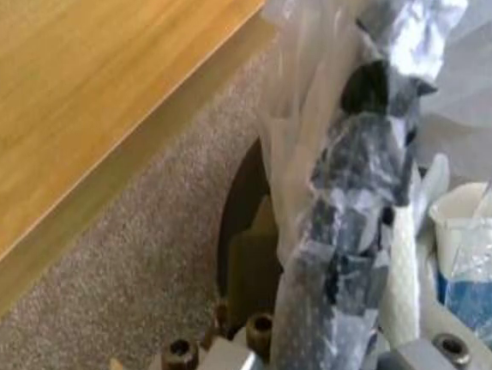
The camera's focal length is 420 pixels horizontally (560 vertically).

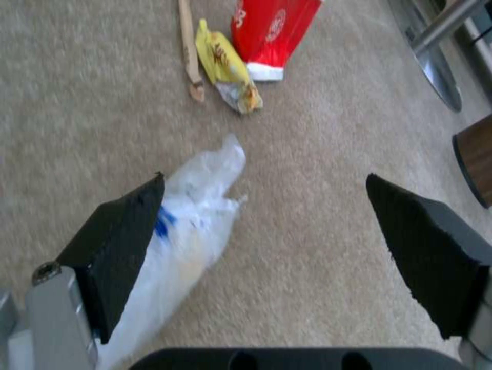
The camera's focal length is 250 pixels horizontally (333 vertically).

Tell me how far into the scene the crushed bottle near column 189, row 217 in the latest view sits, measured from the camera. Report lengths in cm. 20.1
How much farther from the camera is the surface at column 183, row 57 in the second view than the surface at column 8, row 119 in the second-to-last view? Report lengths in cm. 10.9
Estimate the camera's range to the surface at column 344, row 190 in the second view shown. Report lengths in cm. 43.6
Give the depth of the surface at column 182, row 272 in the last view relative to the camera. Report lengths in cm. 19.7
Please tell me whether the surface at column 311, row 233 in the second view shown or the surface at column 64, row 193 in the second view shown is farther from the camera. surface at column 311, row 233 in the second view shown
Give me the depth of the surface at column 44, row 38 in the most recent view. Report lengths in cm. 24.0
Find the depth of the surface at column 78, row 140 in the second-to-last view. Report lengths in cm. 22.9
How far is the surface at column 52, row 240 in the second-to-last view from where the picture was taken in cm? 25.9
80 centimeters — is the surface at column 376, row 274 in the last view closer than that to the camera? yes
